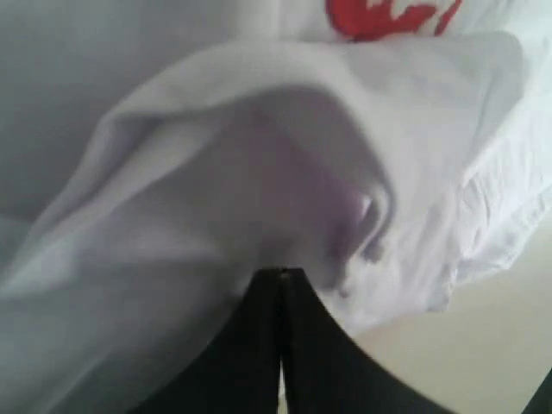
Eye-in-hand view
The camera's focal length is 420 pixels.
Operator: Tell me which of the point at column 336, row 380 and the point at column 433, row 381 sits nearer to the lens.
Options: the point at column 336, row 380 | the point at column 433, row 381
Robot: the point at column 336, row 380
Operator: Depth estimate for the point at column 277, row 326, please.
Options: 9.6 centimeters | 20.6 centimeters
Robot: 9.6 centimeters
Operator: distance from camera to the point at column 258, row 360?
Options: 2.0 centimeters | 7.3 centimeters | 3.9 centimeters
Robot: 7.3 centimeters
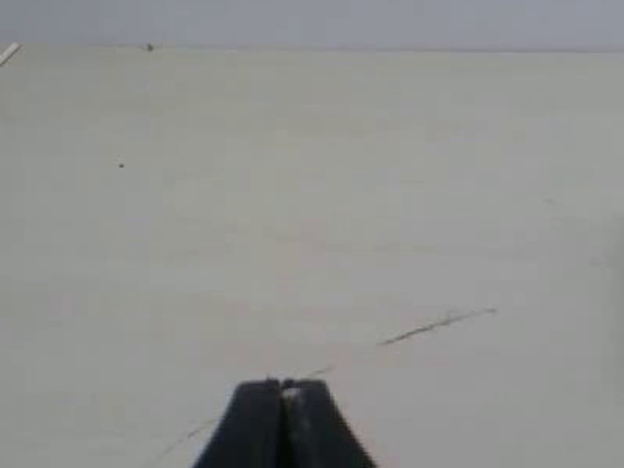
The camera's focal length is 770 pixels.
Operator: Tell me which of the point at column 204, row 111 and the point at column 538, row 221 sits nearer to the lens.
Options: the point at column 538, row 221 | the point at column 204, row 111
Robot: the point at column 538, row 221
Operator: Depth estimate for the point at column 208, row 454, please.
Options: 26.9 centimeters | 9.2 centimeters | 5.4 centimeters | 15.7 centimeters
Robot: 9.2 centimeters
Operator: distance from camera to the point at column 30, row 133?
Options: 53.9 centimeters | 83.3 centimeters
Robot: 53.9 centimeters
